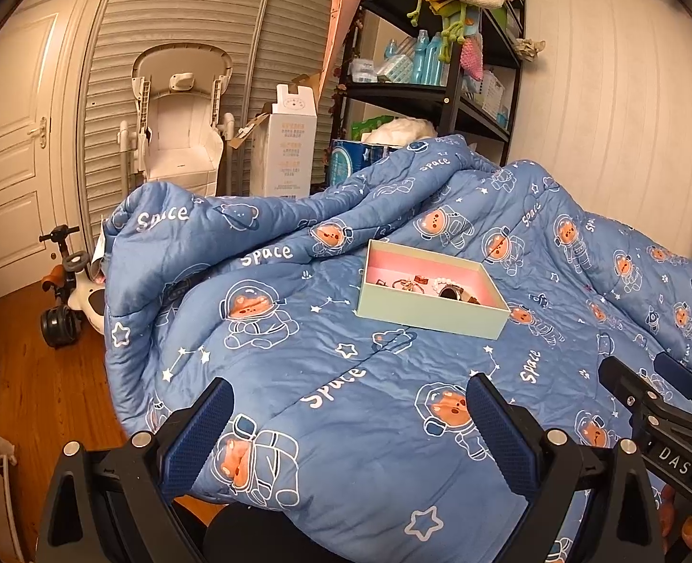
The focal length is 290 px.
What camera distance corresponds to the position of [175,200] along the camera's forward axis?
31.2cm

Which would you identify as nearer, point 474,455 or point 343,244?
point 474,455

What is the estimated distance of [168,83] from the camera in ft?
2.874

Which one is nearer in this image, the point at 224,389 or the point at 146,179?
the point at 224,389

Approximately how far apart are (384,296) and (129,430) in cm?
35.9

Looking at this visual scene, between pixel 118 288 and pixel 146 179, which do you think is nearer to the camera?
pixel 118 288

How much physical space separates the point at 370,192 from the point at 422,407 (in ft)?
1.537

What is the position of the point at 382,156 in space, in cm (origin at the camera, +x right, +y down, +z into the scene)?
(9.5, -33.0, 71.8)

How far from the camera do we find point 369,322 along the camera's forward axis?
0.355 m

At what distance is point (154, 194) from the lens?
300 mm

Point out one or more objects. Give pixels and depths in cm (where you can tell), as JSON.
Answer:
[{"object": "tall carton", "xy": [292, 140], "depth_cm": 63.2}, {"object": "white high chair", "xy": [180, 121], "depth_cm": 105.7}, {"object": "black shelf", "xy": [446, 92], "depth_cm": 71.2}, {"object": "blue quilt", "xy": [304, 378], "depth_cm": 25.1}, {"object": "white door", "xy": [10, 164]}, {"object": "jewelry", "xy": [449, 292]}]

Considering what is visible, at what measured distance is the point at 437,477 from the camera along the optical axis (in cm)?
17.4

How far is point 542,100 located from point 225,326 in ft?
5.562

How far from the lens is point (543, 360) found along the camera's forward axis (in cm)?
32.4

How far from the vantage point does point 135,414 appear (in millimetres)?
253

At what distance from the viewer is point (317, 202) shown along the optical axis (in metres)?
0.495

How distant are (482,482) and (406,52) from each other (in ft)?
3.975

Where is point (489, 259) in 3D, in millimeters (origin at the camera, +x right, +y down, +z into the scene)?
(282, -45, 524)
